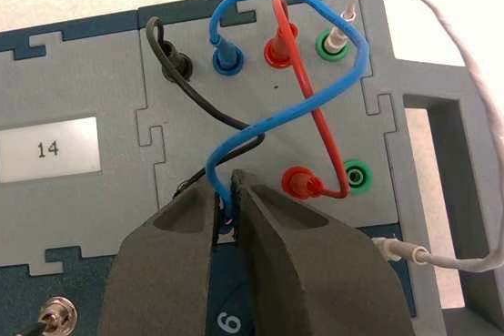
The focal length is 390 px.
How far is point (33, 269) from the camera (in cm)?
17.3
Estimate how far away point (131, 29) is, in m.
0.180
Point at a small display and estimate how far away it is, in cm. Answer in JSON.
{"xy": [48, 149], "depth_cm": 17.9}
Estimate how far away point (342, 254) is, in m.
0.077
